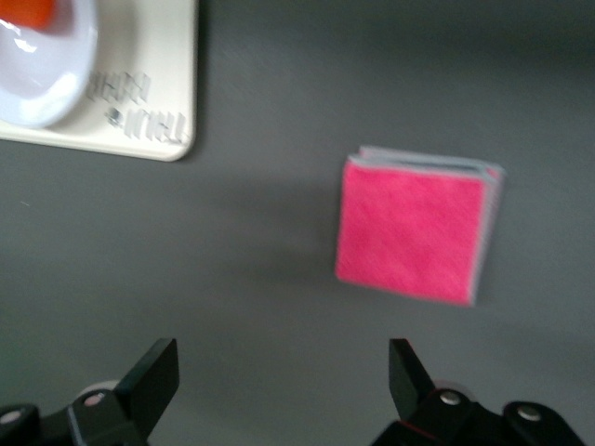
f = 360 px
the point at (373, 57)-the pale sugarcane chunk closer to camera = pale sugarcane chunk not visible
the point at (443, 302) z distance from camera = 32.5 cm
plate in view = YES
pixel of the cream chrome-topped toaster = not visible
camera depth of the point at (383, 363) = 35.6 cm
